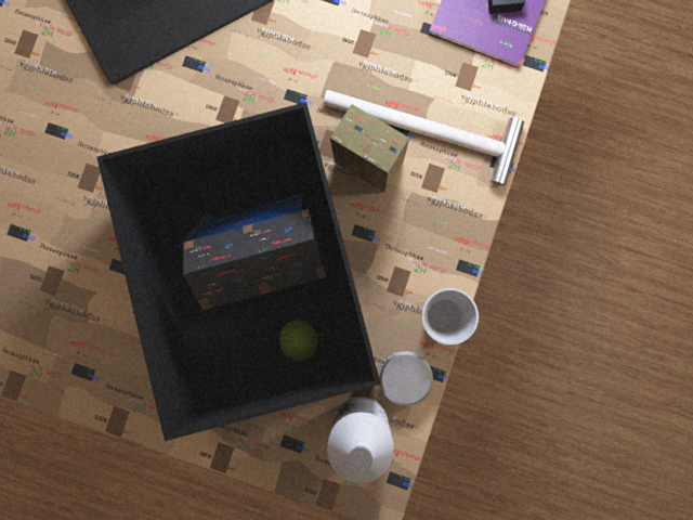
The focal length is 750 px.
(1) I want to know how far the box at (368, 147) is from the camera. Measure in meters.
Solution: Approximately 1.1 m.
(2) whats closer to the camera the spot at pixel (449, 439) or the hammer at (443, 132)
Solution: The hammer at (443, 132).
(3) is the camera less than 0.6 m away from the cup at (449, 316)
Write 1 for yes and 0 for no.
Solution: 0
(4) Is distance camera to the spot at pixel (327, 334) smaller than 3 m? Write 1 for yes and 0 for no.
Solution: 1
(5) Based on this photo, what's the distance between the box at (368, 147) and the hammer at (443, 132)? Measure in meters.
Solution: Approximately 0.2 m.
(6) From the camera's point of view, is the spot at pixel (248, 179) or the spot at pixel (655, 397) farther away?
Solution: The spot at pixel (655, 397).
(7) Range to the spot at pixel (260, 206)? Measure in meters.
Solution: Approximately 1.2 m.
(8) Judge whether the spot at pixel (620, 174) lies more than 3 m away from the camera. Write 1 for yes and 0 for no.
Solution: 0
